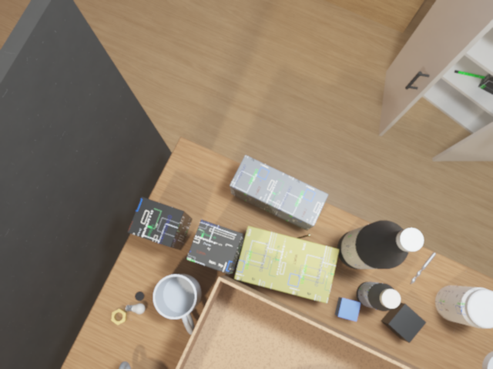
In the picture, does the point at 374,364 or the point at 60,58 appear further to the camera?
the point at 374,364

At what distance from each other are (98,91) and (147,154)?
0.356 m

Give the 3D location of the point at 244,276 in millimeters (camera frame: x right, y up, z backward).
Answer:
(-3, -166, -804)

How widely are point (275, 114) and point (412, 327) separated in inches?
45.84

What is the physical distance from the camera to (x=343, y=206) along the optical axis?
1745 mm

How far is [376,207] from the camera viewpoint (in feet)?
5.722

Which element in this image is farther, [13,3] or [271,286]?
[13,3]

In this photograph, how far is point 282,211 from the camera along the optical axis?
80.3cm

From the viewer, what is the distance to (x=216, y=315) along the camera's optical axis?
2.790ft

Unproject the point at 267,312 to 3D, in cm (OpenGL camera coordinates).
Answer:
(4.1, -24.5, -85.1)

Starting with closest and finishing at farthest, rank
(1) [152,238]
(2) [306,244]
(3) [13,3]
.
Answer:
1. (1) [152,238]
2. (2) [306,244]
3. (3) [13,3]

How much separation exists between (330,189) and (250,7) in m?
0.854

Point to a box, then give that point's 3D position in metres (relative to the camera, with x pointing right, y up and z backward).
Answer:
(277, 193), at (0.056, -0.016, -0.800)

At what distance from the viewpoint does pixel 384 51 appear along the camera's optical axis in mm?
1867

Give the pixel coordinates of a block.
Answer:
[404, 322]

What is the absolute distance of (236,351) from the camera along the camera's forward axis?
838mm

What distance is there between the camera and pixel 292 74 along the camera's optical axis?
1.849 m

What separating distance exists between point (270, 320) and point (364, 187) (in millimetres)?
1033

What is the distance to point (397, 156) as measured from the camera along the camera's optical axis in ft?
5.849
